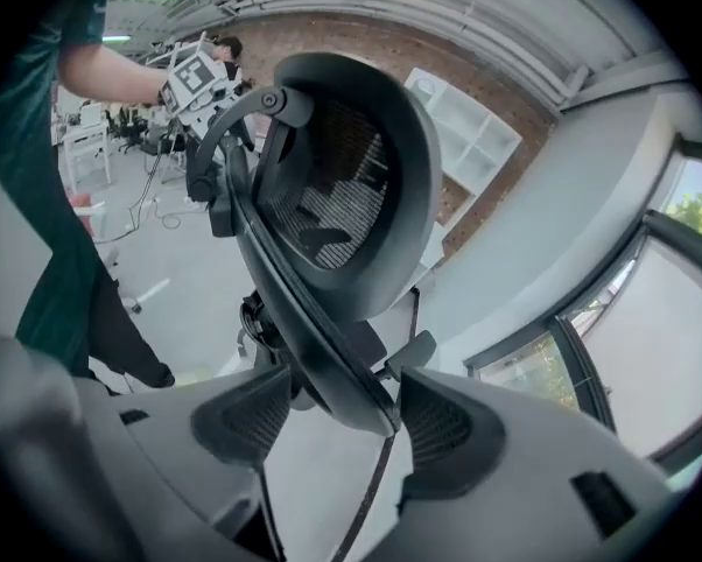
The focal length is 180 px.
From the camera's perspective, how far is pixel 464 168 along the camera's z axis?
4.217ft

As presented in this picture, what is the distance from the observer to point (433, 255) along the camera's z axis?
131.0 cm

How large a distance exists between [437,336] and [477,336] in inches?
12.33

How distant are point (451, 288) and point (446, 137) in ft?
4.483

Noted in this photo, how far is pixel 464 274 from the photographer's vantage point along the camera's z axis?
139.8cm

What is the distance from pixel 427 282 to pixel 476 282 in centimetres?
83.6

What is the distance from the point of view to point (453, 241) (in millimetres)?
1776

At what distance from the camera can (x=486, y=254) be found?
122.8 centimetres

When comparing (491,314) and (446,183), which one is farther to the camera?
(446,183)

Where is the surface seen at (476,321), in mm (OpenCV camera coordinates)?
(780, 248, 951)

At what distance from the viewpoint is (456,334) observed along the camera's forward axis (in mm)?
1056

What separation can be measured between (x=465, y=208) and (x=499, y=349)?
116.2 cm

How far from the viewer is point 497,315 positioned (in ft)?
2.792

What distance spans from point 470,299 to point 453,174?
1014 millimetres

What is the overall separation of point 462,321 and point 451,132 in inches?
58.50

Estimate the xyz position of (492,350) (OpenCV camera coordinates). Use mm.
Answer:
(936, 454, 937)

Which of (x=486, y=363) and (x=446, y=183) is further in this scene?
(x=446, y=183)

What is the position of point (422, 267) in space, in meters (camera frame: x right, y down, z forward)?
(0.610, -0.114, 1.436)

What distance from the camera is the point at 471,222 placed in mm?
1589

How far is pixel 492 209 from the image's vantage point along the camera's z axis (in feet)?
4.702
